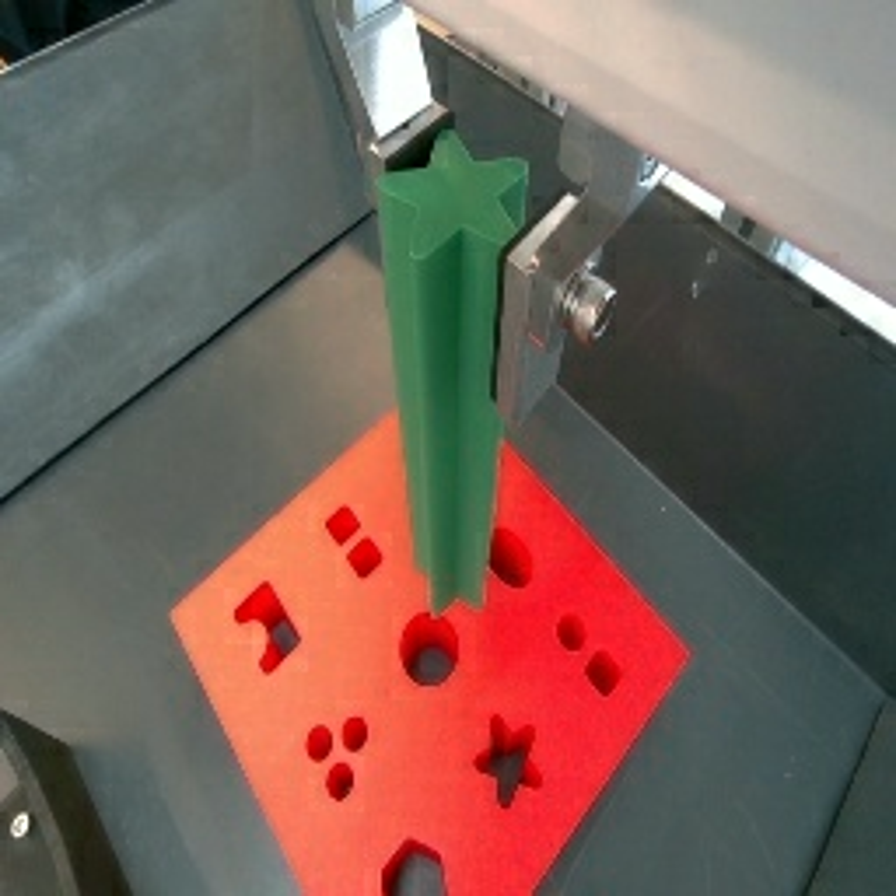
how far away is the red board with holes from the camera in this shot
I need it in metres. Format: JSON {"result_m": 0.311}
